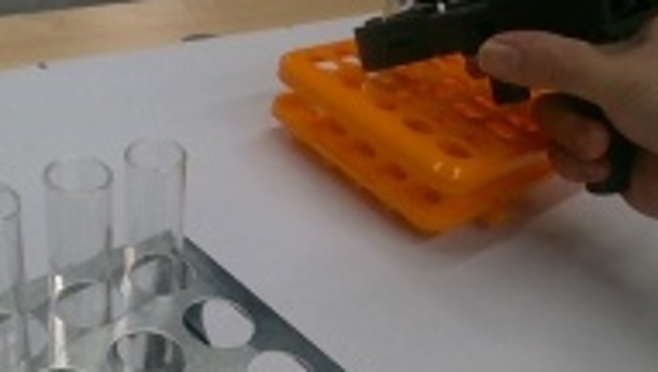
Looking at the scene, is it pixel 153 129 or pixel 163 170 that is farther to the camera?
pixel 153 129

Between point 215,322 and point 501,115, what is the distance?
0.202 m

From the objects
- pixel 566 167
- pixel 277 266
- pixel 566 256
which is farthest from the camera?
pixel 566 256

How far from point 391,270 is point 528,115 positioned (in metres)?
0.128

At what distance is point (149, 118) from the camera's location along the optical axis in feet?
1.338

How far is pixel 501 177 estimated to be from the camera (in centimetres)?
38.0

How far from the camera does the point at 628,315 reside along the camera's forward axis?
377 mm

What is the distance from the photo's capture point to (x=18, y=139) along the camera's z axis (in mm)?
359

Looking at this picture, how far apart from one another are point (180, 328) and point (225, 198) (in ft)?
0.609

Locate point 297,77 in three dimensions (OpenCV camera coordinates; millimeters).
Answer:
(-17, -55, 394)

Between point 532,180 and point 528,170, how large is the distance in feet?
0.043

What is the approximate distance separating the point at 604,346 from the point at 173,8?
1.319 ft

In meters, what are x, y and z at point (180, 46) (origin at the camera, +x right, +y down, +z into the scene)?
(-0.096, -0.089, 0.491)

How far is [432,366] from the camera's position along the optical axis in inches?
12.14

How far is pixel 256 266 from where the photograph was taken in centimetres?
33.1

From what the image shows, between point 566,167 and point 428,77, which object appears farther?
point 428,77

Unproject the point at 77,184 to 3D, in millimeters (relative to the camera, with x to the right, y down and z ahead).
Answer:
(-56, 0, 165)

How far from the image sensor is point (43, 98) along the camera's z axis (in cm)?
39.6

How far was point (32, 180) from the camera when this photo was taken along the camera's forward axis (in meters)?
0.337

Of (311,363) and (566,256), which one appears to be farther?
(566,256)

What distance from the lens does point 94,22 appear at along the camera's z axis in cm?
53.2

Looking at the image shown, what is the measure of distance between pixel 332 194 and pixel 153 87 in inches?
5.01

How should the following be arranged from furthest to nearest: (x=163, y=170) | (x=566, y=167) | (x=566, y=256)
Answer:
(x=566, y=256) > (x=566, y=167) > (x=163, y=170)
